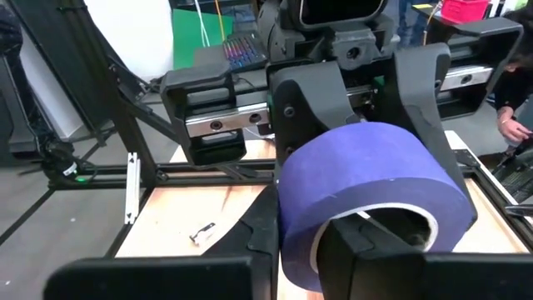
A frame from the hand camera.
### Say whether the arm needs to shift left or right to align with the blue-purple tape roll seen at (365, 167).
right

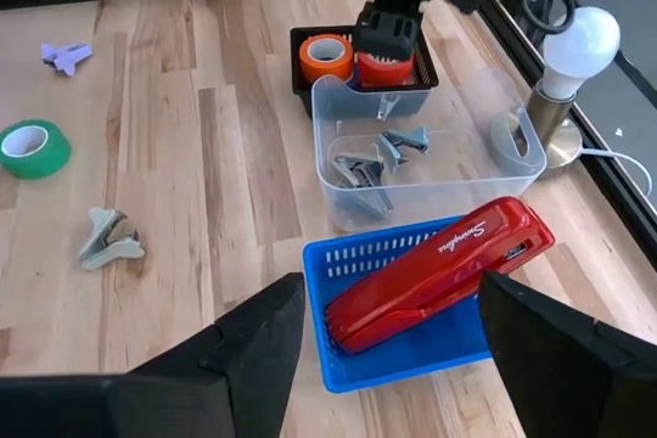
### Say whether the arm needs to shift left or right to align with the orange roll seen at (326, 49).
left

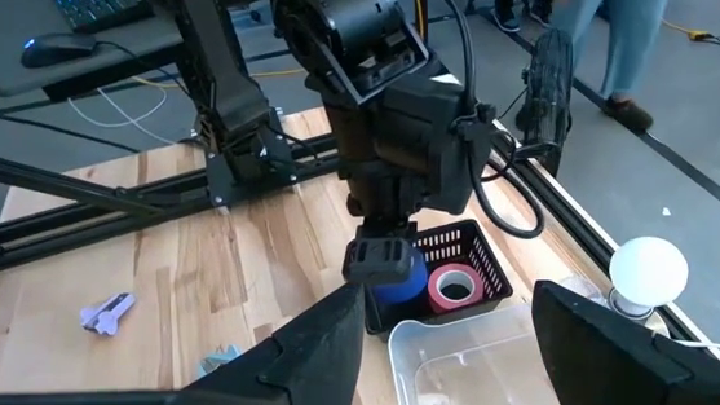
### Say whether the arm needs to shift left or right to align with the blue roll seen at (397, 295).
left

